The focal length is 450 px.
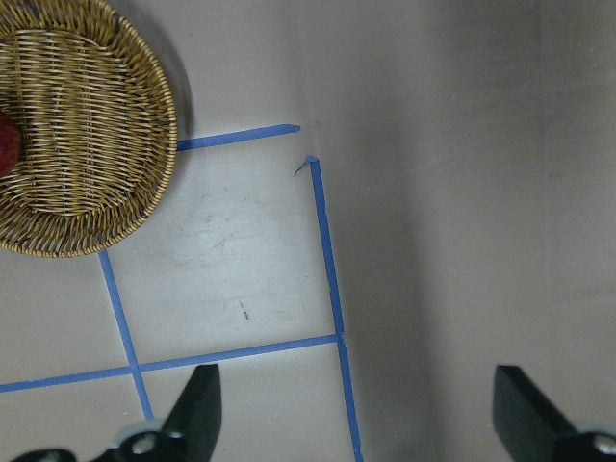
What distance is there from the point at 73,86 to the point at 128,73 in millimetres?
55

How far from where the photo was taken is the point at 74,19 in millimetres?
400

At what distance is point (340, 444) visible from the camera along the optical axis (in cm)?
52.9

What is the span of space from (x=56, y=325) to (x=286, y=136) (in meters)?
0.32

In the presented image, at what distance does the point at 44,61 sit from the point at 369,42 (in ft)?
1.00

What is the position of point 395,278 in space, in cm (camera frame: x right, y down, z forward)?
(9.1, 5.0, 48.3)

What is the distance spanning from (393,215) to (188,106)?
0.764ft

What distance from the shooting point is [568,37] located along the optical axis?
432 millimetres

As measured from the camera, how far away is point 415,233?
47.2cm

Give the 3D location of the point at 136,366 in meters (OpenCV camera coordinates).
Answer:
(-0.194, 0.149, 0.497)

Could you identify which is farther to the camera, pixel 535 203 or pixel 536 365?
pixel 536 365

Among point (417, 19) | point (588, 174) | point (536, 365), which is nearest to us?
point (417, 19)

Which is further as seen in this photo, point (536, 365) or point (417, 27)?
point (536, 365)

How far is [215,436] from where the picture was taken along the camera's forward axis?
0.14 meters

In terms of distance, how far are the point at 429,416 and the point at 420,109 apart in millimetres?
349

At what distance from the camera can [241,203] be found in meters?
0.46

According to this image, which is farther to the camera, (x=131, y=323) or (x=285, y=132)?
(x=131, y=323)

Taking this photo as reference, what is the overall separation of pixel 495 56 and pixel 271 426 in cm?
46.5

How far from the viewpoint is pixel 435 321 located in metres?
0.50

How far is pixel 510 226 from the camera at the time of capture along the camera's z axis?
1.554ft

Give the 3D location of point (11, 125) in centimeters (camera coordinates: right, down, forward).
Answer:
(-27.3, -9.7, 40.5)

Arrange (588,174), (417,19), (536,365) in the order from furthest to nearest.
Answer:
(536,365) > (588,174) > (417,19)

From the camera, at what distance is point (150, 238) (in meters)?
0.46
